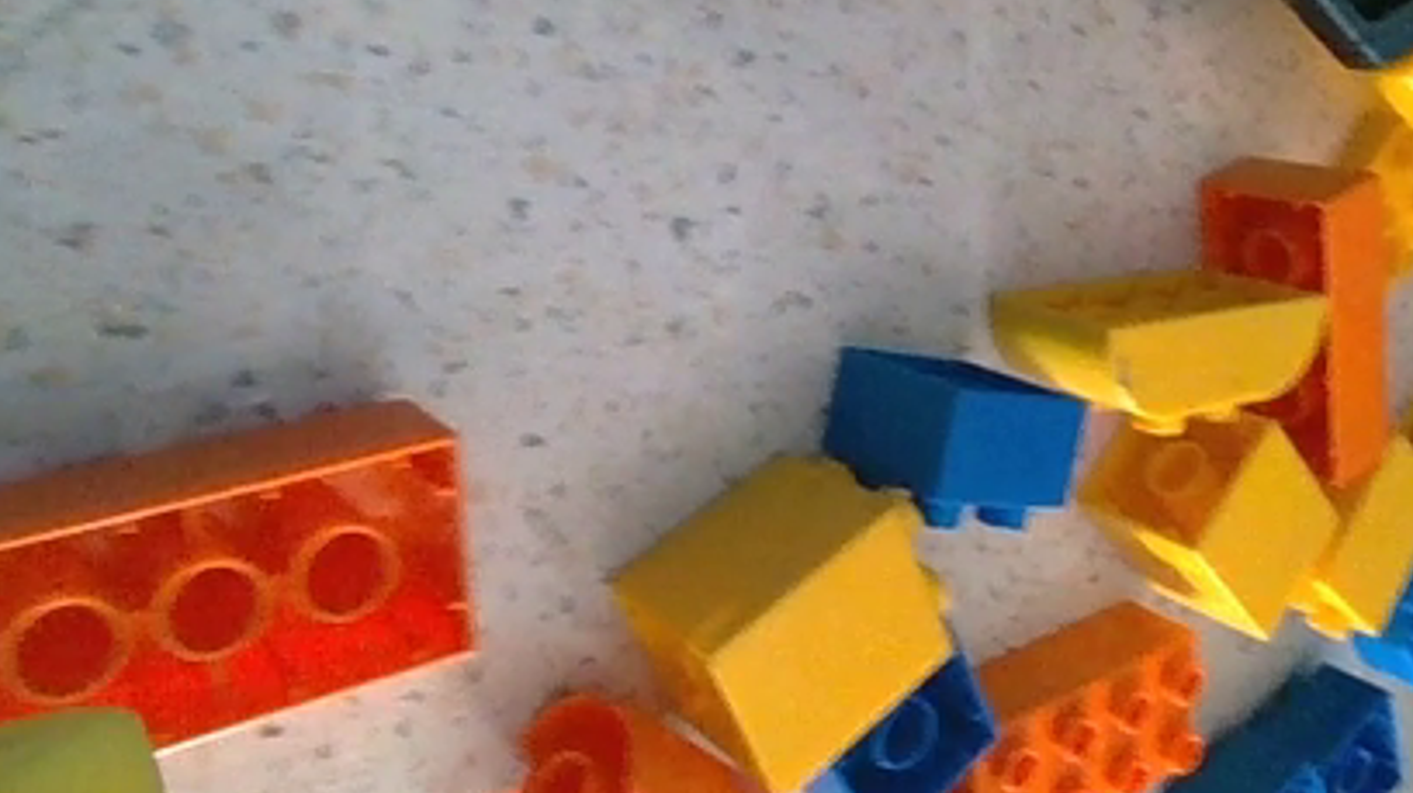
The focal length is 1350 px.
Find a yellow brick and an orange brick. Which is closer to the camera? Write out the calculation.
Yellow brick: at (787, 618), depth ≈ 20.1 cm
Orange brick: at (1096, 697), depth ≈ 26.7 cm
Depths: 20.1 < 26.7
Answer: yellow brick
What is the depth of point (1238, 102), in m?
0.288
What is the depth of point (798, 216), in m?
0.226
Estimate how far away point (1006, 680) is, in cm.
27.0
